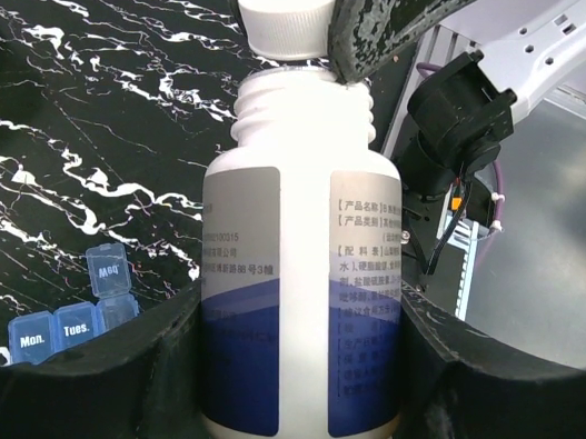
- Given the spot at pixel (464, 230) and the spot at pixel (325, 209), return the one farther from the camera.
- The spot at pixel (464, 230).
- Work out how far the spot at pixel (424, 219) is from the camera's viewpoint. (in inches)
- 17.7 inches.
- Depth estimate for the spot at pixel (13, 207), please. (in inches)
- 14.7 inches.
- Please report the distance between the lens and the spot at pixel (234, 120). (in inches)
- 18.6 inches.
- How far back from the lens is the spot at pixel (545, 340)? (in inches)
- 16.6 inches.
- Find the depth of the spot at pixel (167, 155). (in inches)
- 17.0 inches.
